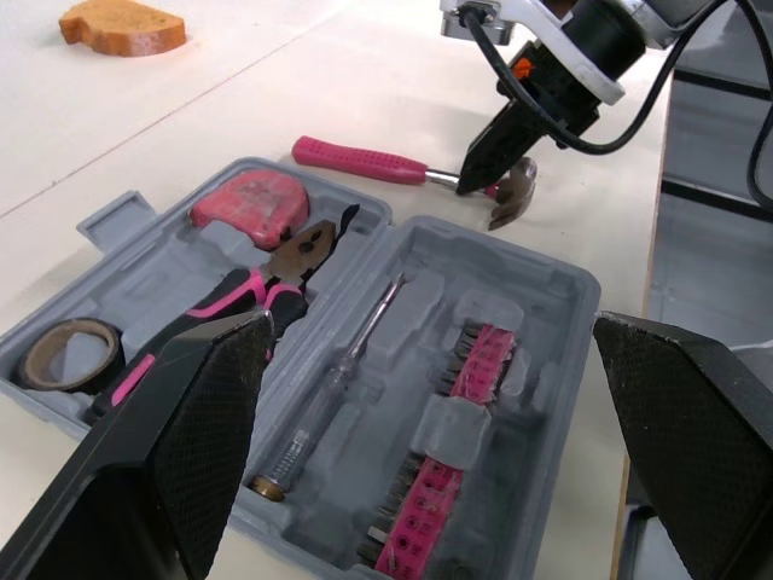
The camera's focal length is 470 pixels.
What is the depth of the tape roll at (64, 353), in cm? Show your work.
Real size ≈ 4.3 cm
Opposite edges: (26, 352), (123, 357)
Size in pixels = √((123 − 26)² + (357 − 352)²) = 97 px
Depth = focal length × real size ÷ size in pixels = 470 × 4.3 ÷ 97 = 20.8 cm
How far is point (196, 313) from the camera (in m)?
0.234
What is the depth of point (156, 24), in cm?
45.7
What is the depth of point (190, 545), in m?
0.065
